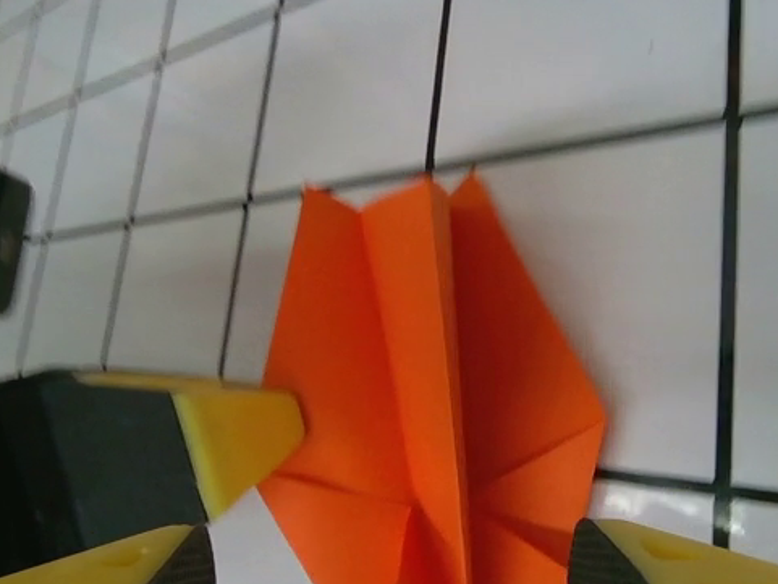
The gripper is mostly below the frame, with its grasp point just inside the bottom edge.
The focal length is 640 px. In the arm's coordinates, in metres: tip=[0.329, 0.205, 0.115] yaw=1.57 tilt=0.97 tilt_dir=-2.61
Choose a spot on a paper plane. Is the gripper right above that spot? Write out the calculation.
Paper plane: at (429, 411)
Where the gripper would land: (620, 542)
Gap right in the image ≈ -0.037 m
Gap up in the image ≈ 0.036 m
Image right, in the arm's axes = (cos(yaw), sin(yaw)) = (cos(1.57), sin(1.57)) = (0.001, 1.000)
Image up, in the arm's axes = (-sin(yaw), cos(yaw)) = (-1.000, 0.001)
Move = gap right × image right + gap up × image up = -0.037 × (0.001, 1.000) + 0.036 × (-1.000, 0.001) = (-0.036, -0.037) m
Goal = tip + move = (0.329, 0.205) + (-0.036, -0.037) = (0.293, 0.168) m
Length of the move = √((-0.036)² + (-0.037)²) = 0.052 m
Lined up (within 0.02 m)? 0.052 ≥ 0.02, so no
